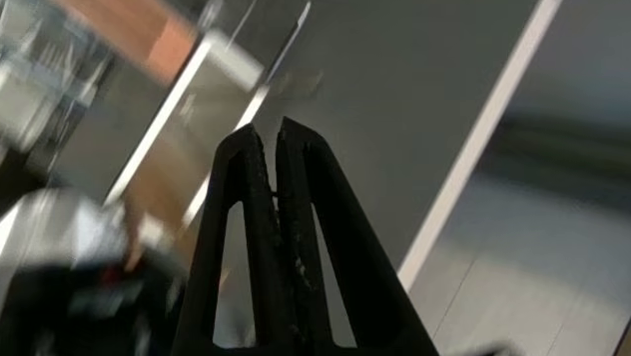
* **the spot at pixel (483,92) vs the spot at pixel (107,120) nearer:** The spot at pixel (483,92)
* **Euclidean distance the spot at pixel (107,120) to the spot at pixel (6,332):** 17.2 inches
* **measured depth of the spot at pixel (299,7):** 23.1 inches
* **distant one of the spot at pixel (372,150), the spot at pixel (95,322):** The spot at pixel (95,322)
